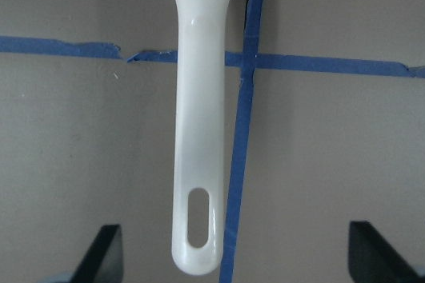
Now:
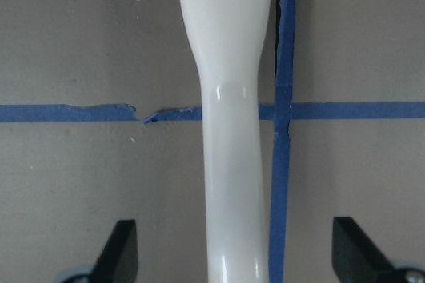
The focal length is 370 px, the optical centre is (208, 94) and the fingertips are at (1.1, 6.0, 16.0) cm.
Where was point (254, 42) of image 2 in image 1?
out of view
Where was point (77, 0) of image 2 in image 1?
out of view
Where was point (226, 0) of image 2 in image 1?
out of view
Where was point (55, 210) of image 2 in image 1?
[42, 136]
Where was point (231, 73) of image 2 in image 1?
[205, 9]
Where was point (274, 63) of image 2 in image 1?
[245, 16]
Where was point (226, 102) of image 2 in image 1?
[198, 34]
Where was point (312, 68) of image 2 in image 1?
[277, 23]
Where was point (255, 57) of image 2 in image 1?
out of view
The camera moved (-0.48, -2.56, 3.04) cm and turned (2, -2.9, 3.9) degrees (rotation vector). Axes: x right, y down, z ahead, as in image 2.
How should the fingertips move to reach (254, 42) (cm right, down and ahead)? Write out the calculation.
Match in image 1: out of view, so can't triangulate
Depth ≈ 14.4 cm
Right of the camera = (x - centre x) * depth / focal length = (254 - 208) * 14.4 / 370 = 1.8 cm
Down from the camera = (y - centre y) * depth / focal length = (42 - 94) * 14.4 / 370 = -2.0 cm
Offset = (right, down, depth) - fingertips = (1.8, -2.0, 14.4) - (1.1, 6.0, 16.0) = (0.7, -8.0, -1.6) cm
Between the fingers? no
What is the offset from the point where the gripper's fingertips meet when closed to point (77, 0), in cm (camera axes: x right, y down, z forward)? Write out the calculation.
Match in image 1: out of view, so can't triangulate
Depth ≈ 19.6 cm
Right of the camera = (x - centre x) * depth / focal length = (77 - 208) * 19.6 / 370 = -6.9 cm
Down from the camera = (y - centre y) * depth / focal length = (0 - 94) * 19.6 / 370 = -5.0 cm
Offset = (right, down, depth) - fingertips = (-6.9, -5.0, 19.6) - (1.1, 6.0, 16.0) = (-8.0, -11.0, 3.6) cm
Between the fingers? no
